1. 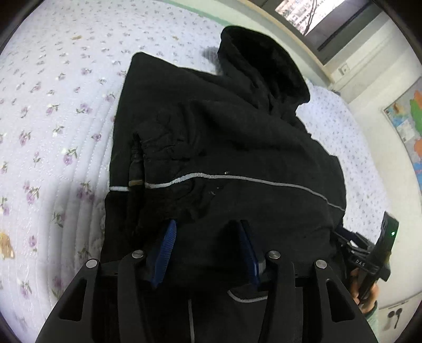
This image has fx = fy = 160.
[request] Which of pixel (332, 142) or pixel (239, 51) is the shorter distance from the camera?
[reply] Pixel (239, 51)
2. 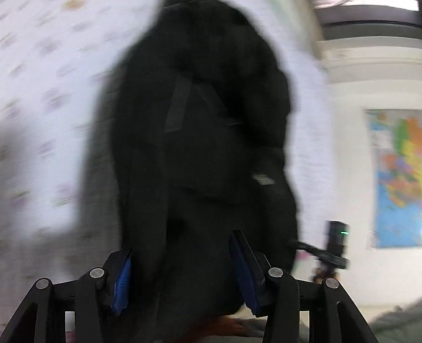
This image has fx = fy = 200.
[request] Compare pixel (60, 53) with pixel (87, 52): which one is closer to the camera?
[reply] Pixel (60, 53)
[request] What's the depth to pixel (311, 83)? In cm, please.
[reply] 90.2 centimetres
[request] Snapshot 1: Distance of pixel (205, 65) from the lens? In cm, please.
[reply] 25.8 centimetres
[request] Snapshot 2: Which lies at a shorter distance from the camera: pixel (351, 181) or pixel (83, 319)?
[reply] Pixel (83, 319)
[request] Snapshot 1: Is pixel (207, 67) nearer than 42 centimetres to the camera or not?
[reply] Yep
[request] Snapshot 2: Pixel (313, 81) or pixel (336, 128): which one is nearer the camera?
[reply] Pixel (313, 81)
